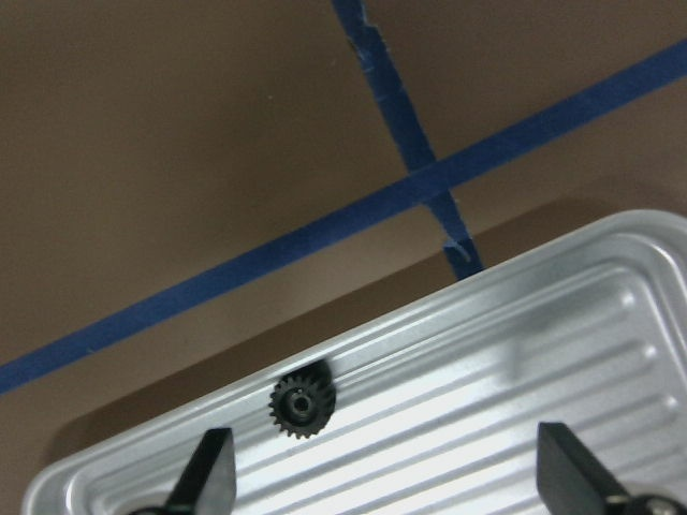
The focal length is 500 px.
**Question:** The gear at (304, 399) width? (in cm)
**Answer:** 2.0 cm.

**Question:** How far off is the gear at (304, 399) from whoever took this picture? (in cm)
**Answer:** 16.8 cm.

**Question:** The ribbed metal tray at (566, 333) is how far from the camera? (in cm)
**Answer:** 16.6 cm.

